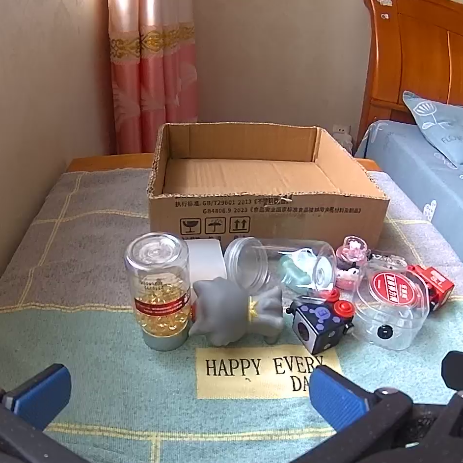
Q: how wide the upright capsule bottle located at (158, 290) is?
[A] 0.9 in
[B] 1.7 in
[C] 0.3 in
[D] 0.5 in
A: [B] 1.7 in
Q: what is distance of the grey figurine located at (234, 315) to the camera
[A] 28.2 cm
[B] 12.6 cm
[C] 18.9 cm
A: [A] 28.2 cm
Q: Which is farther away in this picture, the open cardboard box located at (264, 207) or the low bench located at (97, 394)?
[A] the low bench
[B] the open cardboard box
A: [B] the open cardboard box
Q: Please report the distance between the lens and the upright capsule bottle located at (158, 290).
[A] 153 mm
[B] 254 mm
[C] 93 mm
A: [B] 254 mm
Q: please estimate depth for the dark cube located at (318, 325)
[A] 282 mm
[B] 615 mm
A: [A] 282 mm
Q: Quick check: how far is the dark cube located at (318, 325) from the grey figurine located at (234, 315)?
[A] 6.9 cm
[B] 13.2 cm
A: [A] 6.9 cm
